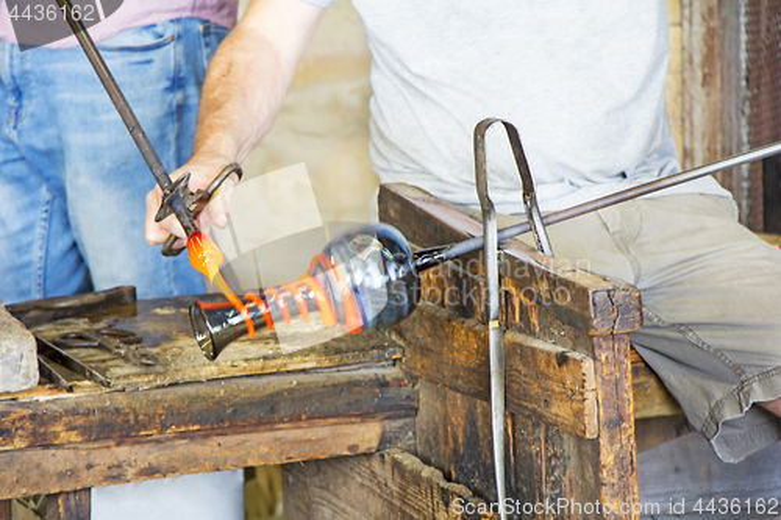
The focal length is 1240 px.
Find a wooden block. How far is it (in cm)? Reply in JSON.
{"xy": [517, 266], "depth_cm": 135.9}
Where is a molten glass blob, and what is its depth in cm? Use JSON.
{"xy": [327, 291], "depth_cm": 129.2}
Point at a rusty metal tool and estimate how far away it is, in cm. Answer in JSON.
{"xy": [110, 344], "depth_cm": 166.4}
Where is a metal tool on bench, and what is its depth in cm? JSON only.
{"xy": [494, 281], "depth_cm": 131.5}
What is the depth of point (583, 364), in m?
1.262
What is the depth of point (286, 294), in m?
1.303
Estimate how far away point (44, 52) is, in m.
2.165
